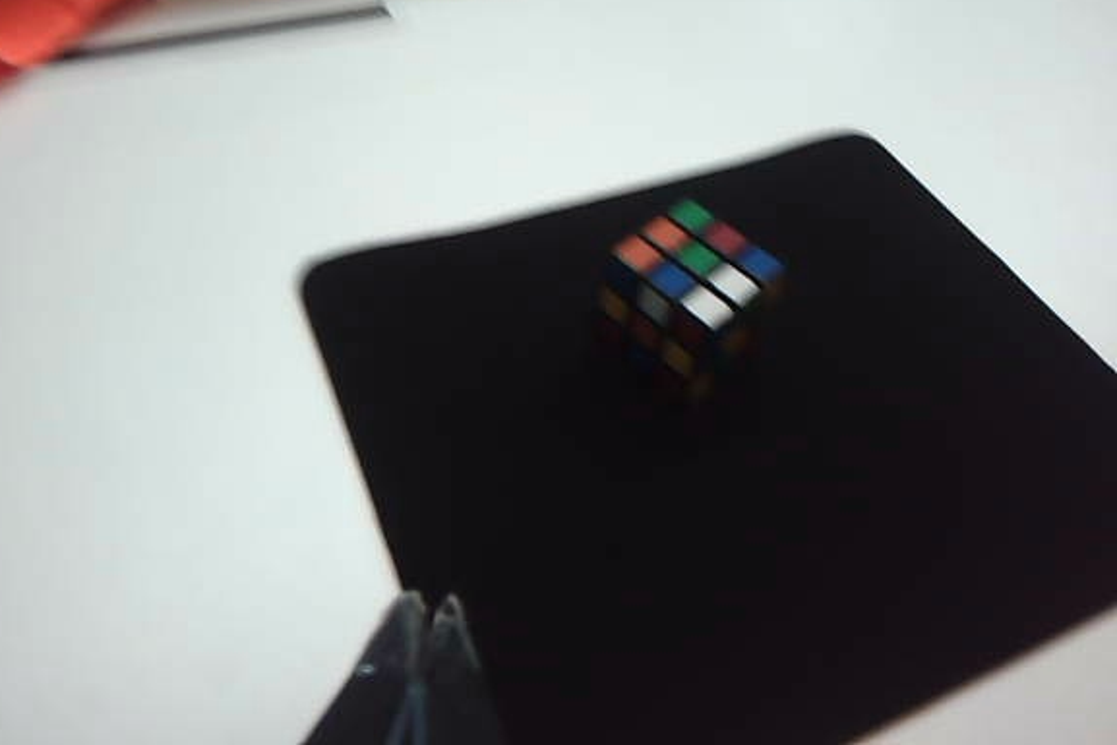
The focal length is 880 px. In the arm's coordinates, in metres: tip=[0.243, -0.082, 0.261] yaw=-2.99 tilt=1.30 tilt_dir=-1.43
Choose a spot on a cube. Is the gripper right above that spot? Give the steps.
Cube: at (684, 295)
Spot straight below the gripper: below the picture
Gap right in the picture ≈ 0.085 m
Gap up in the picture ≈ 0.224 m
Picture right, in the arm's axes = (cos(yaw), sin(yaw)) = (cos(-2.99), sin(-2.99)) = (-0.989, -0.151)
Picture up, in the arm's axes = (-sin(yaw), cos(yaw)) = (0.151, -0.989)
Move = gap right × picture right + gap up × picture up = 0.085 × (-0.989, -0.151) + 0.224 × (0.151, -0.989) = (-0.050, -0.234) m
Goal = tip + move = (0.243, -0.082) + (-0.050, -0.234) = (0.193, -0.316) m
Length of the move = √((-0.050)² + (-0.234)²) = 0.239 m
Lined up (within 0.02 m)? 0.239 ≥ 0.02, so no
